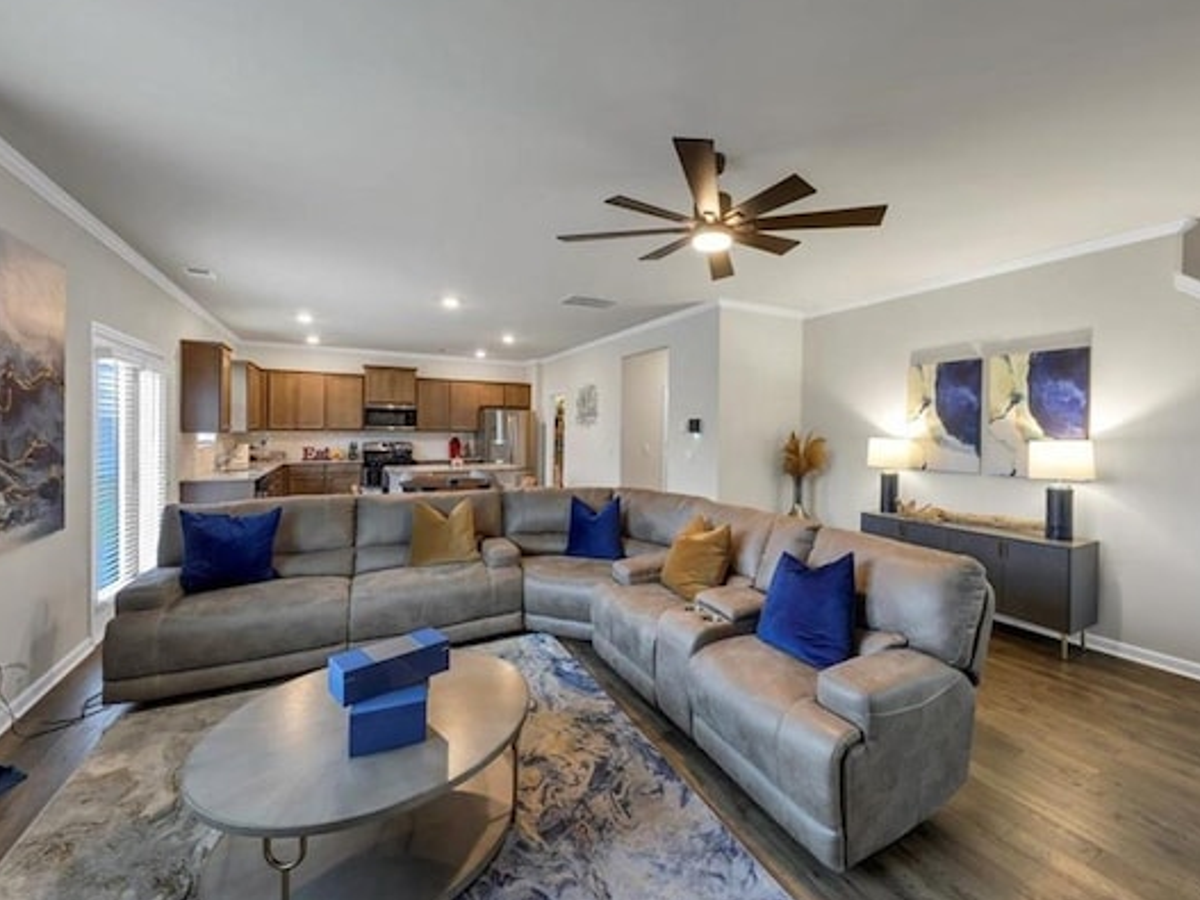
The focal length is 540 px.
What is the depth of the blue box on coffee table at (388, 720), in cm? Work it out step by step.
Edge pixels: (347, 732), (427, 712)
Physical span ~ 25.3 cm
Span in pixels = sqrt((427 - 347)**2 + (732 - 712)**2) = 82 px
Depth = focal length * physical span / span in pixels = 540 * 25.3 / 82 = 166.6 cm
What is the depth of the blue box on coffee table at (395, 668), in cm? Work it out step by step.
Edge pixels: (327, 684), (449, 647)
Physical span ~ 41.3 cm
Span in pixels = sqrt((449 - 327)**2 + (684 - 647)**2) = 127 px
Depth = focal length * physical span / span in pixels = 540 * 41.3 / 127 = 175.6 cm
